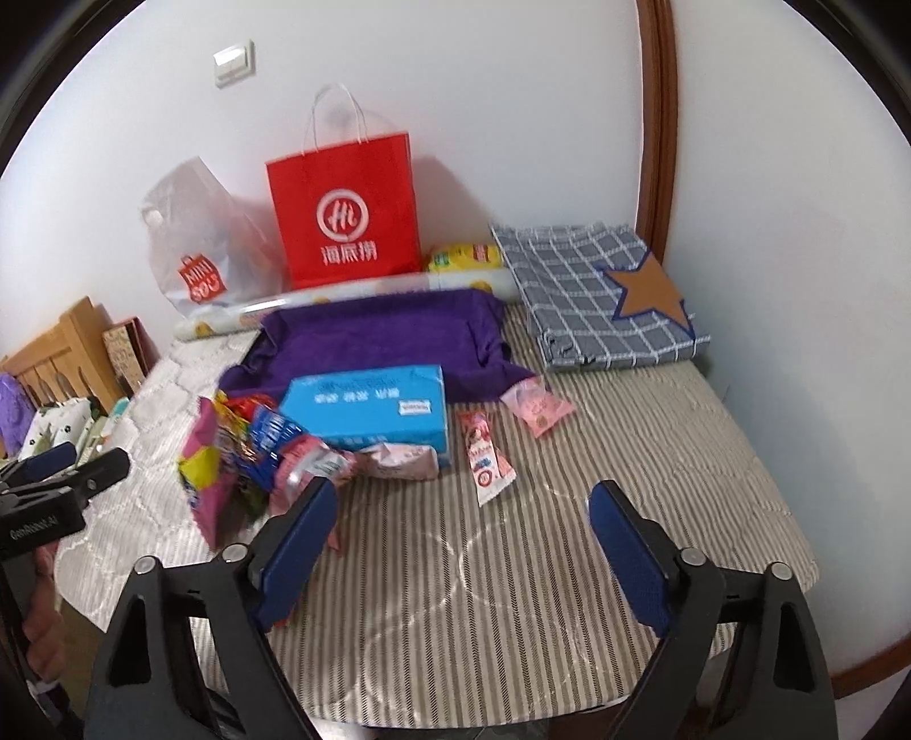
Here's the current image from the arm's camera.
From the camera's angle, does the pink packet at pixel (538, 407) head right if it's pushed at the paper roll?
No.
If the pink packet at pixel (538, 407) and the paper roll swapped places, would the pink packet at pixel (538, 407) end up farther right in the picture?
No.
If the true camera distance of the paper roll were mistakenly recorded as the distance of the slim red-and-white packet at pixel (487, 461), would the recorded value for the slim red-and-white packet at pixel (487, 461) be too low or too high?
Too high.
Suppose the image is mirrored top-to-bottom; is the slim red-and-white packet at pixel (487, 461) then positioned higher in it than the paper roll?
Yes.
